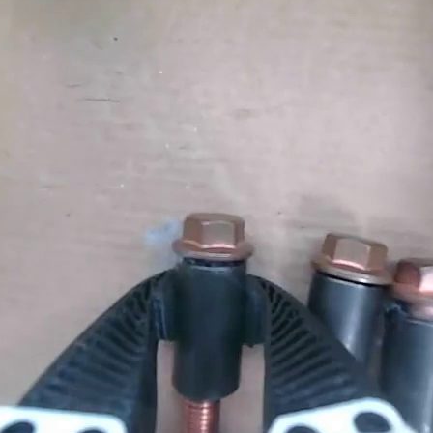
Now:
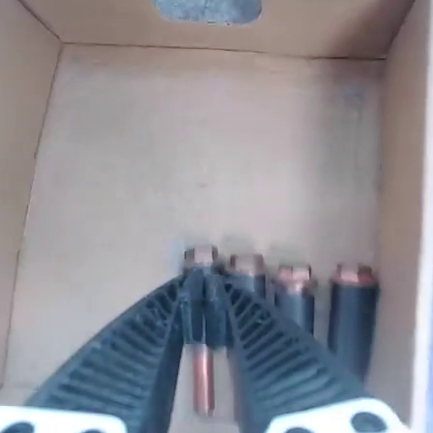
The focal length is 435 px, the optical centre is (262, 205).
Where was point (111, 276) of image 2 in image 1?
[60, 275]
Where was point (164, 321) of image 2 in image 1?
on the gripper
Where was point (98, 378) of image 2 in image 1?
on the gripper
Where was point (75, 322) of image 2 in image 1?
[4, 350]
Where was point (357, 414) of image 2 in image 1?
on the gripper
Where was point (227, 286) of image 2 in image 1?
on the gripper
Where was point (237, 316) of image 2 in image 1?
on the gripper
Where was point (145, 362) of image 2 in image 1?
on the gripper
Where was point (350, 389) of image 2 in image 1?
on the gripper
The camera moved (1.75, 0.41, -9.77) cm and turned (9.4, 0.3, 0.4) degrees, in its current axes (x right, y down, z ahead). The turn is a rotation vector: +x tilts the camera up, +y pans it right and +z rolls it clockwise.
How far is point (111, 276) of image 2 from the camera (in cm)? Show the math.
Same point in image 1: (60, 275)
Lens distortion: small
Without the rotation = (60, 275) rotated by (-9.4, -0.3, -0.4) degrees = (49, 353)
Shift in y = 353 - 276 = 77 px
Pixels from centre = 353 - 205 = 148 px
Depth = (focal length * move down - pixels from centre * move ahead) / shift = (435 * 0.41 - 148 * (-9.77)) / 77 = (178.35 - (-1445.96)) / 77 = 1624.31 / 77 = 21.1 cm
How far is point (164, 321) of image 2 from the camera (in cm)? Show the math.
Same point in image 1: it moves with the camera, so can't triangulate
Depth by eye: about 10.1 cm
